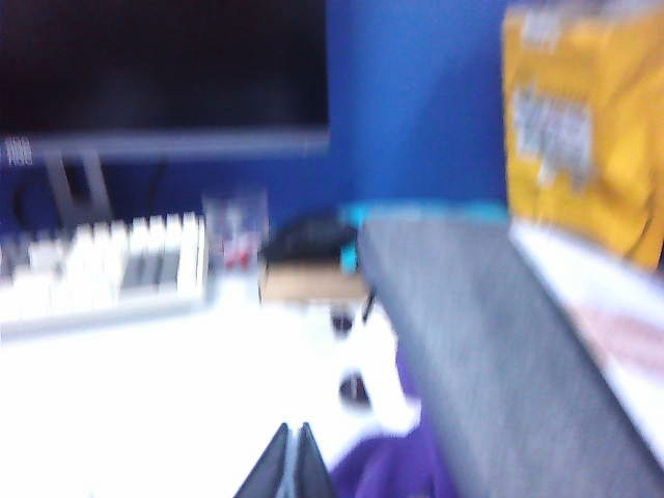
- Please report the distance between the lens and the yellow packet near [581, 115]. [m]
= 0.469
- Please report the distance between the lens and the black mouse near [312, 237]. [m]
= 0.516
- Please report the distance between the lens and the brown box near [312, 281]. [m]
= 0.514
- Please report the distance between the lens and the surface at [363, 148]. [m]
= 0.621
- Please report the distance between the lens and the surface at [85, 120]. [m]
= 0.469
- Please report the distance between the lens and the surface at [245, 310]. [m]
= 0.512
